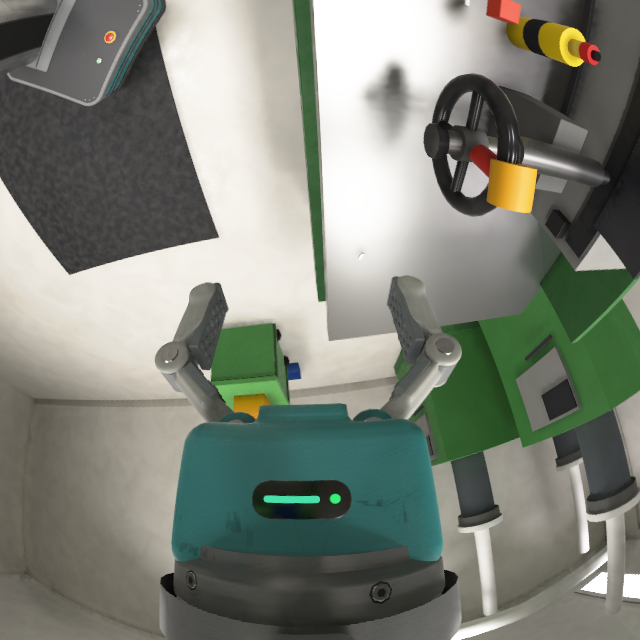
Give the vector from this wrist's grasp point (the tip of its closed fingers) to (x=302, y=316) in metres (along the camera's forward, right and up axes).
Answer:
(2.298, -0.142, 0.017)

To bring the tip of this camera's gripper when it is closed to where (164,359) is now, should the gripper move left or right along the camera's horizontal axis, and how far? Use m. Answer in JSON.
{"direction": "left", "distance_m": 0.046}

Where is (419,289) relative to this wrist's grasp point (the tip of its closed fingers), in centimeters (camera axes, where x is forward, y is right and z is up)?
(-1.3, 4.4, 0.0)

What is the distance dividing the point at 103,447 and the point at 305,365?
11.823 feet

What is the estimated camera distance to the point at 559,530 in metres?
2.295

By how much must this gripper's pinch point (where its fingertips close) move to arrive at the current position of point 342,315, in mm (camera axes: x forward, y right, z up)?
(822, 80, 3)

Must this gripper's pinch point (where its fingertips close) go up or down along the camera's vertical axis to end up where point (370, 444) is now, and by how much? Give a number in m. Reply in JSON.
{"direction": "down", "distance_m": 0.038}

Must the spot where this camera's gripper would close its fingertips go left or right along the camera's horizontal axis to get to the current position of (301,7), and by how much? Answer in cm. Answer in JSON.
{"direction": "left", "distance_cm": 3.0}

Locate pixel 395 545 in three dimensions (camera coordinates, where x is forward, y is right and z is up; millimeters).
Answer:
(41, 14, -42)

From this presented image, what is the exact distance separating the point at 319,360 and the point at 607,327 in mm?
2763

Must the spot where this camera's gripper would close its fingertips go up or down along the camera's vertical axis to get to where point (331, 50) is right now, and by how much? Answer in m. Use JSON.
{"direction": "up", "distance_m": 0.414}

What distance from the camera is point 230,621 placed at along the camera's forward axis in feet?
0.076

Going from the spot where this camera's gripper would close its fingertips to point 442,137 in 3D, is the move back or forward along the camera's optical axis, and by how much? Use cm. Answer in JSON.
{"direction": "forward", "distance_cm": 14.4}

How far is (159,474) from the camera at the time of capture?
318.0 centimetres

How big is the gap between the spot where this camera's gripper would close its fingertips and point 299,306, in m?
2.184

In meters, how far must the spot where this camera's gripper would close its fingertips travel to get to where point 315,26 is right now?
0.462

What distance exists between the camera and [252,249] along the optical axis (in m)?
1.738

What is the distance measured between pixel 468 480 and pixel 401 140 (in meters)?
2.870

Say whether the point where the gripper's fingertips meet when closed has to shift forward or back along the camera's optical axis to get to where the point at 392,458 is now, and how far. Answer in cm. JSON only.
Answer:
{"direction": "back", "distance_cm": 6.6}

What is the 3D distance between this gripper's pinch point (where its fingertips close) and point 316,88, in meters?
0.468
